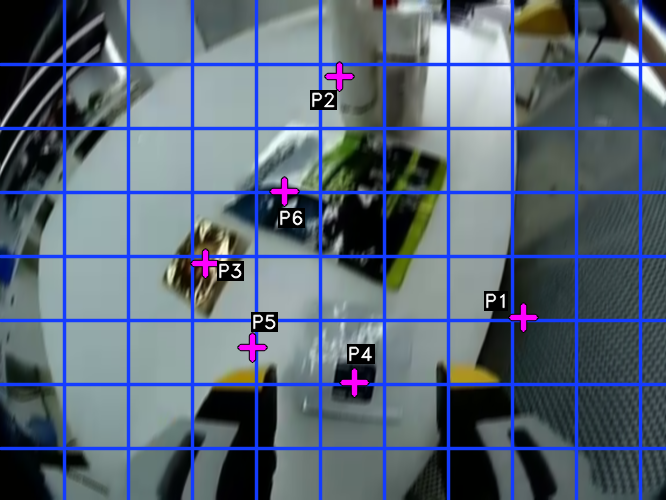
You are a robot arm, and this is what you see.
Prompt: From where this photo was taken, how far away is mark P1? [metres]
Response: approx. 0.124 metres

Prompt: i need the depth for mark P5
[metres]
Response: approx. 0.137 metres

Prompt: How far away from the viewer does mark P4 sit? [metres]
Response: approx. 0.120 metres

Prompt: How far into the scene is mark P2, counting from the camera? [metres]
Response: approx. 0.156 metres

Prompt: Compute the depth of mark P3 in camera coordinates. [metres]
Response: approx. 0.170 metres

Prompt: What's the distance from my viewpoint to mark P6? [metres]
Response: approx. 0.186 metres

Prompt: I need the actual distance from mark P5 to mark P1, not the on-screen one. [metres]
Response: approx. 0.178 metres

